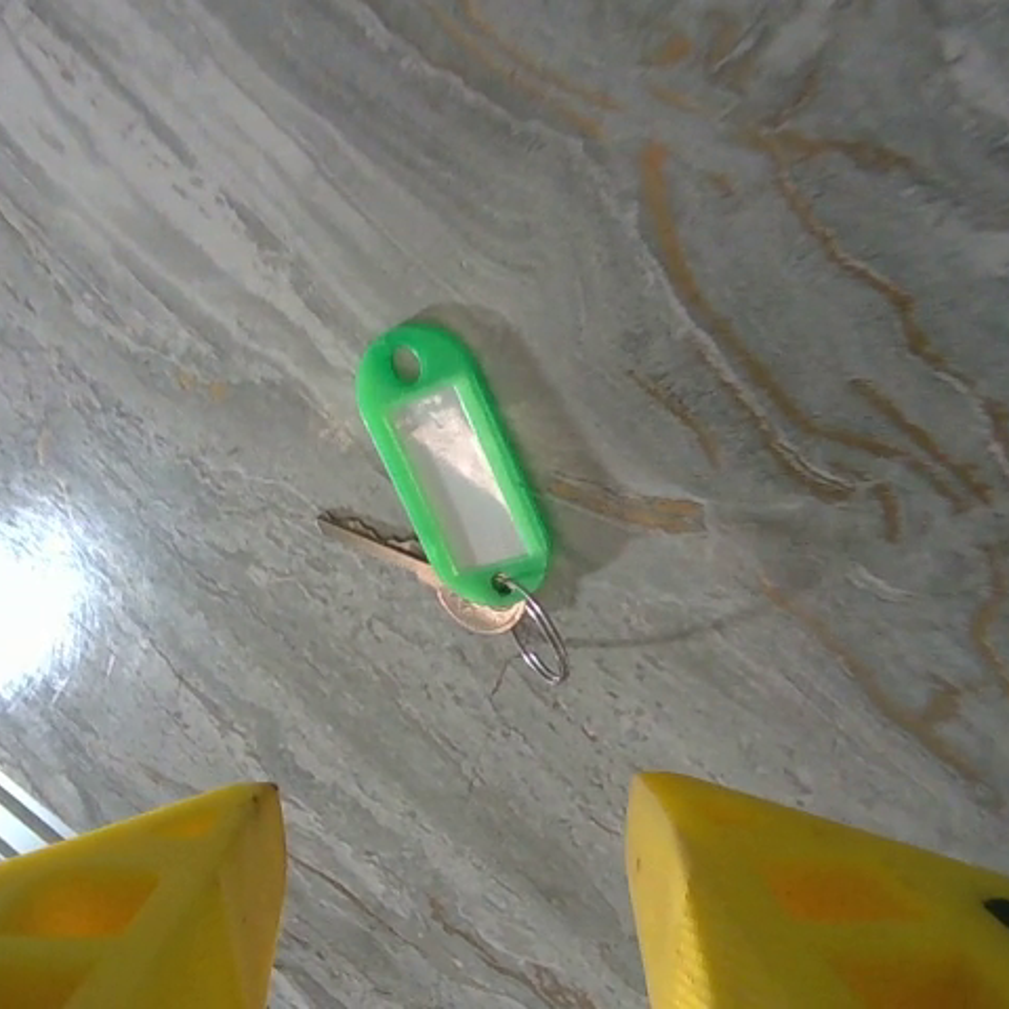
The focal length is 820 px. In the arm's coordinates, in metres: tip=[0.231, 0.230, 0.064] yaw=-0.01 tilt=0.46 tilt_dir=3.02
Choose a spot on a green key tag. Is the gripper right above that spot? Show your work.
Green key tag: at (427, 408)
Going straight down, the gripper lands at: (587, 611)
Offset right in the picture ≈ -0.027 m
Offset up in the picture ≈ 0.033 m
Picture right, in the arm's axes = (cos(yaw), sin(yaw)) = (cos(-0.01), sin(-0.01)) = (1.000, -0.010)
Picture up, in the arm's axes = (-sin(yaw), cos(yaw)) = (0.010, 1.000)
Move = offset right × picture right + offset up × picture up = -0.027 × (1.000, -0.010) + 0.033 × (0.010, 1.000) = (-0.027, 0.033) m
Goal = tip + move = (0.231, 0.230) + (-0.027, 0.033) = (0.204, 0.263) m
Length of the move = √((-0.027)² + 0.033²) = 0.043 m
Lined up (within 0.02 m)? 0.043 ≥ 0.02, so no
